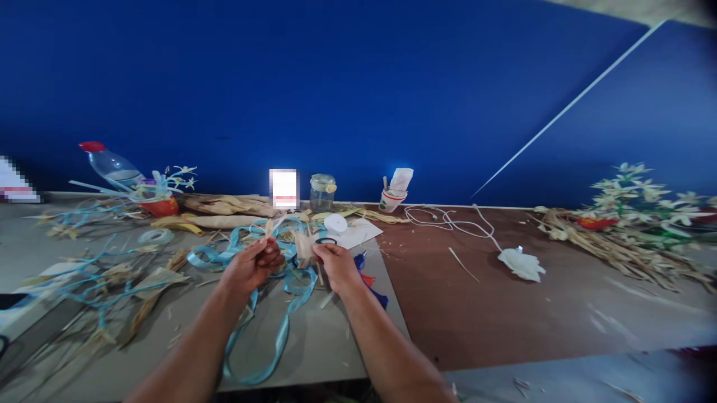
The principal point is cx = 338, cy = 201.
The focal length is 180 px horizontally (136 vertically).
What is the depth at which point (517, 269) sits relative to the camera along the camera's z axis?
43.9 cm

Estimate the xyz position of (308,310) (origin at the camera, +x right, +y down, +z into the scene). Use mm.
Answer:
(-53, 257, 317)

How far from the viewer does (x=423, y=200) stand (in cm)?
67.6

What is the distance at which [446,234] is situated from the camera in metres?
0.533

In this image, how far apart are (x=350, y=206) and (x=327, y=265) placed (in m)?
0.306

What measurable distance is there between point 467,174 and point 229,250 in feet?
2.520

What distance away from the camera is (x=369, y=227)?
1.696 ft

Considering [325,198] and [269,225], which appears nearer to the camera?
[269,225]

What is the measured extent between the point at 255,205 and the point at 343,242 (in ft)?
0.899

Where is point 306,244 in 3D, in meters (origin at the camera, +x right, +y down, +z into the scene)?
(-0.060, 0.104, 0.329)

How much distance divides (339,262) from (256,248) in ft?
0.471

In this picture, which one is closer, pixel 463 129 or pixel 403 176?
pixel 403 176

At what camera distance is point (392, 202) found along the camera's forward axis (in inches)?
21.76

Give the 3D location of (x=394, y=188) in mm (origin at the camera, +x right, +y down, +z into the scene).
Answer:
(166, -52, 528)

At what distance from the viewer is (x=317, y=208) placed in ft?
1.850

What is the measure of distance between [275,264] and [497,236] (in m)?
0.648

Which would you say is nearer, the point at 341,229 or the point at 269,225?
the point at 269,225

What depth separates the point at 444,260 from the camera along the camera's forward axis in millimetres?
447

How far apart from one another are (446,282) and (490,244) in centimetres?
23.6

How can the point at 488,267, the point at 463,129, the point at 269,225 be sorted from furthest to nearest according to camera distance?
the point at 463,129 → the point at 488,267 → the point at 269,225

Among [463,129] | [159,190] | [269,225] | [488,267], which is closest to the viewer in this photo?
[269,225]

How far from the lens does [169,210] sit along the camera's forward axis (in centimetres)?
46.0

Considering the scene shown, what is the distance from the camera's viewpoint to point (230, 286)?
0.888ft
